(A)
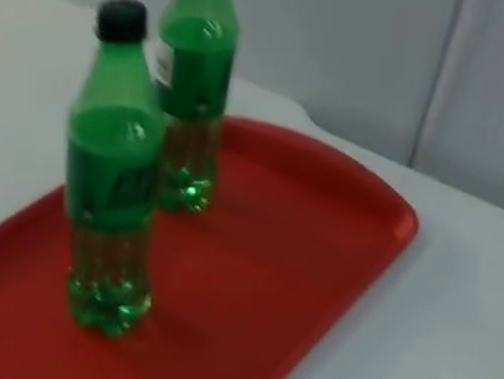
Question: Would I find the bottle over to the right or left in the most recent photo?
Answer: Left

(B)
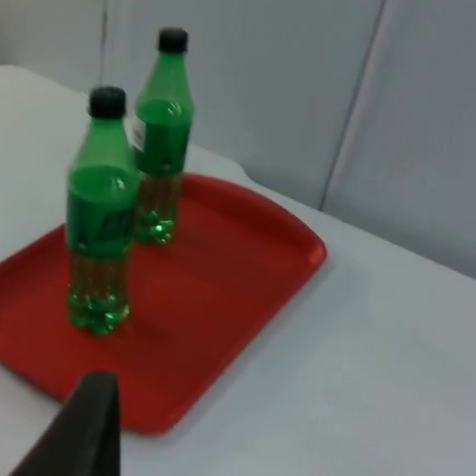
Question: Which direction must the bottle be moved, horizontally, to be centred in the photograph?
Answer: Right

